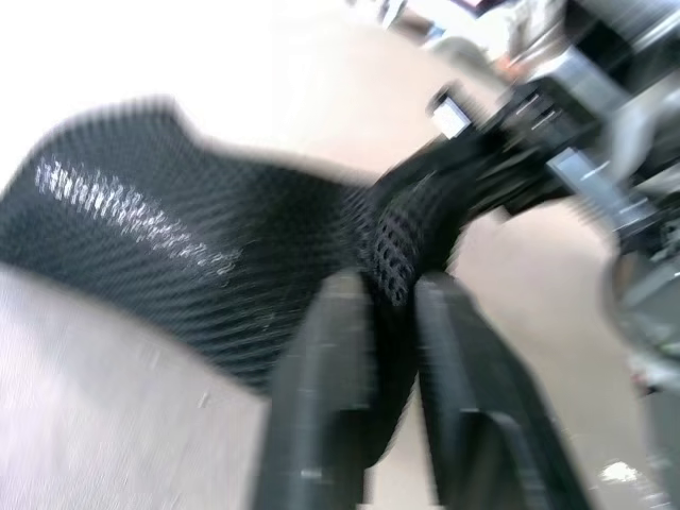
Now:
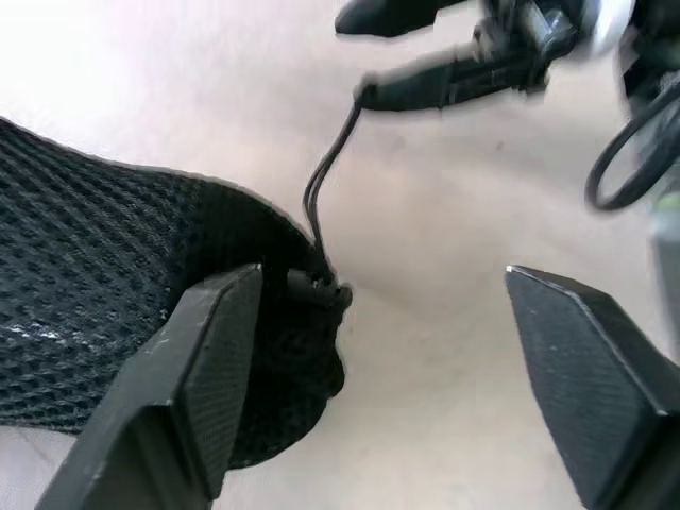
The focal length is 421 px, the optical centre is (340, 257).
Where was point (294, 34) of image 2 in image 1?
[361, 110]
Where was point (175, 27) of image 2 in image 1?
[277, 87]
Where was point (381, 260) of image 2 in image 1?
hidden
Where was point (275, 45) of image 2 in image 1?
[346, 113]
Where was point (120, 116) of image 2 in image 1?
[231, 127]
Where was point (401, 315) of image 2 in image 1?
hidden
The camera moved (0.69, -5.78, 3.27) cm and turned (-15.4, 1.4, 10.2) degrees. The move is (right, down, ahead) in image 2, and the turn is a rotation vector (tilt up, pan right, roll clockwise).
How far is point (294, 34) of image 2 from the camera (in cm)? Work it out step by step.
Same point in image 1: (361, 110)
Lens distortion: small
Corrected for the turn = (361, 110) rotated by (15.4, -1.4, -10.2) degrees = (312, -34)
Parallax in y = -34 - 34 = -68 px
Pixels from centre = -34 - 257 = -291 px
Depth = (focal length × move down - pixels from centre × move ahead) / parallax = (421 × (-5.78) - (-291) × 3.27) / (-68) = (-2433.38 - (-951.57)) / (-68) = -1481.81 / (-68) = 21.8 cm
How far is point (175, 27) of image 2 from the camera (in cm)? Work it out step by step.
Same point in image 1: (277, 87)
Lens distortion: small
Corrected for the turn = (277, 87) rotated by (15.4, -1.4, -10.2) degrees = (210, -47)
Parallax in y = -47 - 27 = -74 px
Pixels from centre = -47 - 257 = -304 px
Depth = (focal length × move down - pixels from centre × move ahead) / parallax = (421 × (-5.78) - (-304) × 3.27) / (-74) = (-2433.38 - (-994.08)) / (-74) = -1439.3 / (-74) = 19.4 cm
